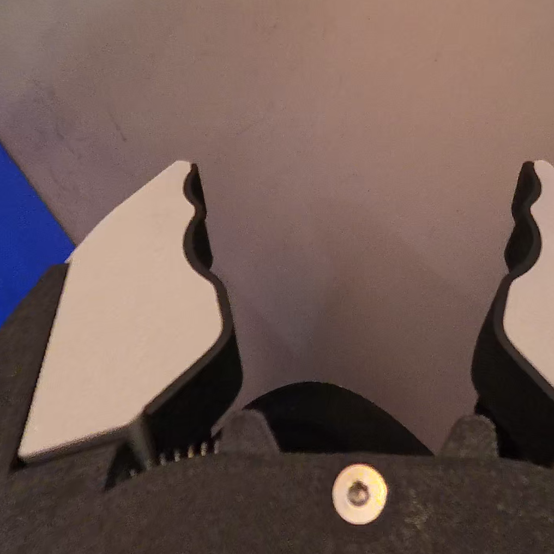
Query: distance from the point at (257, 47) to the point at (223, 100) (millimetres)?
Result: 30 millimetres
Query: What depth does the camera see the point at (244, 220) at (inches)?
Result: 7.4 inches
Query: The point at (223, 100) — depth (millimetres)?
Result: 202 millimetres
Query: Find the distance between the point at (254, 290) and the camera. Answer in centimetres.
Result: 18.4 centimetres
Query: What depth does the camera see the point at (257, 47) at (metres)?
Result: 0.195 metres
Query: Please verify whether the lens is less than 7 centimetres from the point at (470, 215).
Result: No
